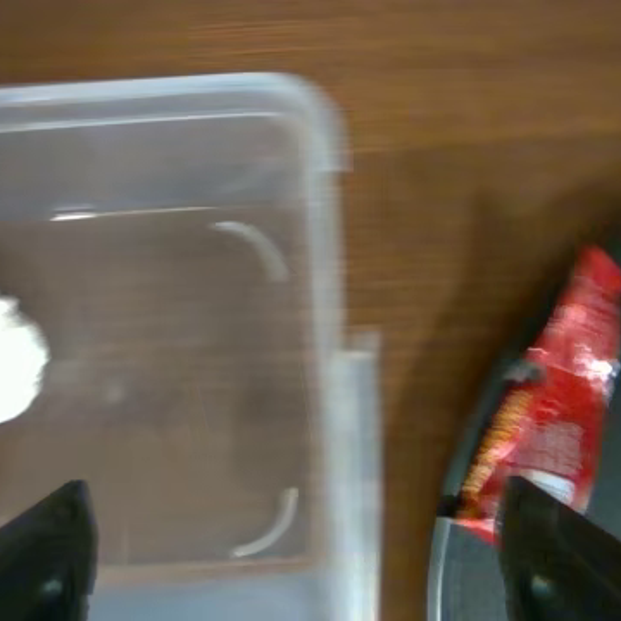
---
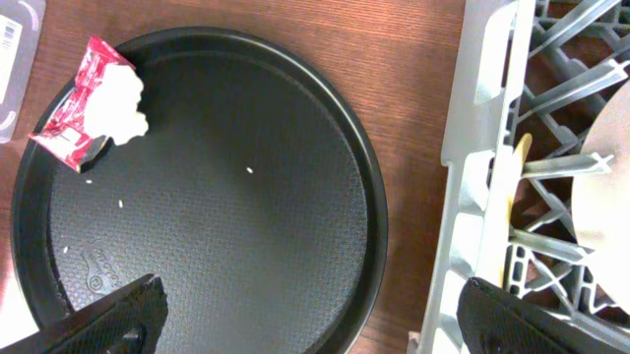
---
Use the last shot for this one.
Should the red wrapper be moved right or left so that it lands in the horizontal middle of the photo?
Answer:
right
